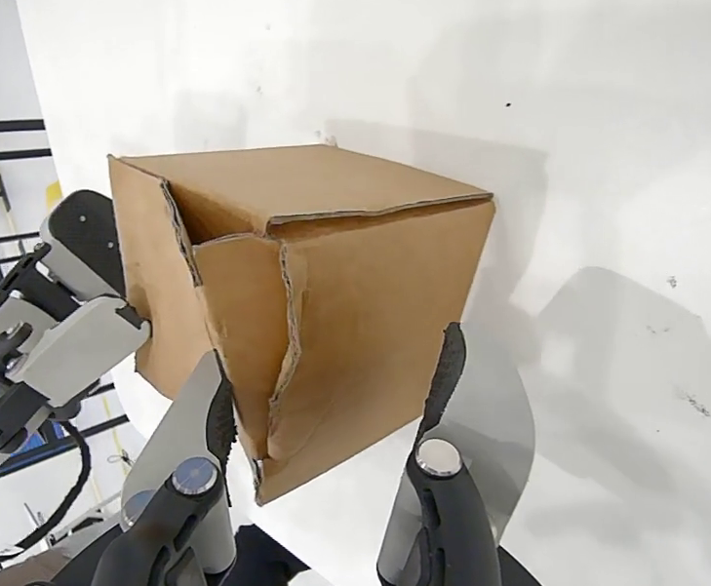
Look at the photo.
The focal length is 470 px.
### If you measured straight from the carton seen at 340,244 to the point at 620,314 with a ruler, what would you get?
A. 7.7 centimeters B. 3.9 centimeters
A

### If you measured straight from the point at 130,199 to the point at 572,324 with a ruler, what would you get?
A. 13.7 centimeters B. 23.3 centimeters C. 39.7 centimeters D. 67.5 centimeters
A

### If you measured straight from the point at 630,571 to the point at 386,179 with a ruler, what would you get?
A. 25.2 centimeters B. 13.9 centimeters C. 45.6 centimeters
B

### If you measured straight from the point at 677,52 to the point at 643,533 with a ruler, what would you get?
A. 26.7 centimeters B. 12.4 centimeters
B

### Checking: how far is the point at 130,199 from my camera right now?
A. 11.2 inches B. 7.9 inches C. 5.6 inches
C

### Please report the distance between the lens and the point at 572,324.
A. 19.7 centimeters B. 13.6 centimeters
B

